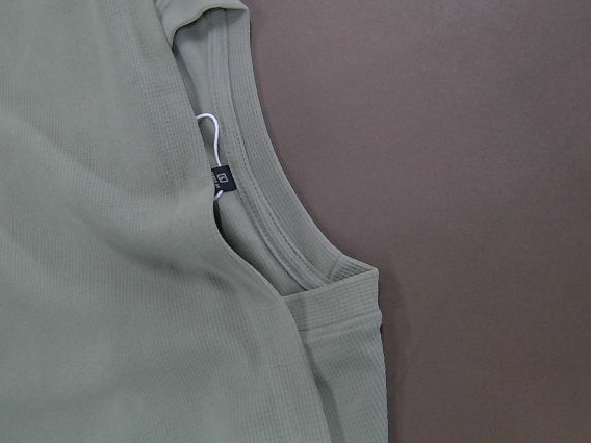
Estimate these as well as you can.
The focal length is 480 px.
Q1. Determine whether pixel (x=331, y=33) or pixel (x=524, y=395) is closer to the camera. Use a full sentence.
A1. Comparing pixel (x=331, y=33) with pixel (x=524, y=395), the nearer to the camera is pixel (x=524, y=395).

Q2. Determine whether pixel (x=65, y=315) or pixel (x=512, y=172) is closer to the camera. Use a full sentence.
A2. Comparing pixel (x=65, y=315) with pixel (x=512, y=172), the nearer to the camera is pixel (x=512, y=172).

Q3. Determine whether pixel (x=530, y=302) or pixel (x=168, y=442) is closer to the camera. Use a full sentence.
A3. Comparing pixel (x=530, y=302) with pixel (x=168, y=442), the nearer to the camera is pixel (x=530, y=302).

